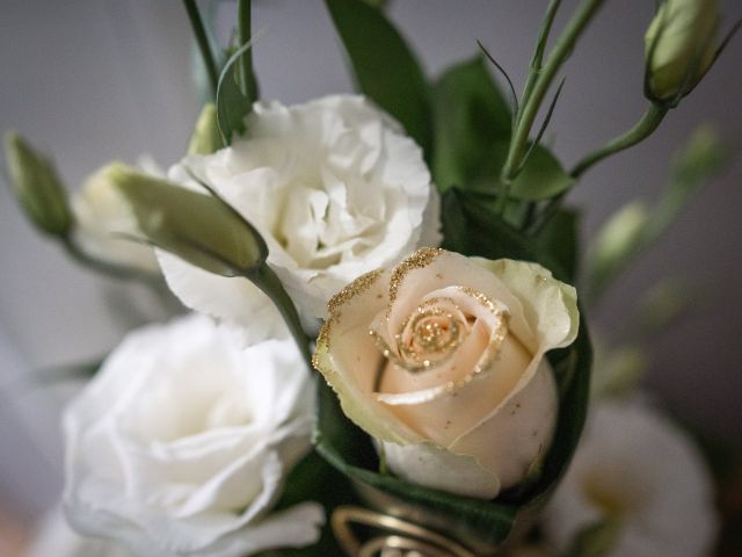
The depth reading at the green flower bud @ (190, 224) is 179 millimeters.
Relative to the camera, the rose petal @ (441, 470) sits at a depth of 199 millimeters.
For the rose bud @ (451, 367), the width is 44 millimeters.
